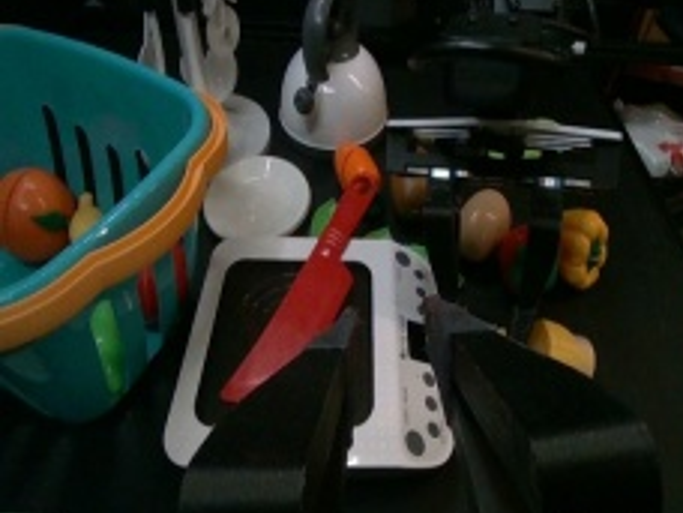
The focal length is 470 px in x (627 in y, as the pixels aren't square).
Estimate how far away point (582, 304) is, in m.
0.387
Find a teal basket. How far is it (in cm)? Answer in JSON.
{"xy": [148, 148], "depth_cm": 34.7}
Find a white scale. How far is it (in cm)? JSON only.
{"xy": [405, 427], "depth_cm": 28.4}
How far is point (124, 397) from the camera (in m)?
0.317
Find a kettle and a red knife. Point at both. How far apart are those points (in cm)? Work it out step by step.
Kettle: at (334, 91), depth ~ 47.4 cm
Red knife: at (322, 286), depth ~ 34.1 cm
Gap in the image plane ~ 14.0 cm
Depth gap = 47.4 - 34.1 = 13.3 cm
Total distance = sqrt(gap in the image plane**2 + depth gap**2) = sqrt(14.0**2 + 13.3**2) = 19.3 cm
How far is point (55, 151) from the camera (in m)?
0.380
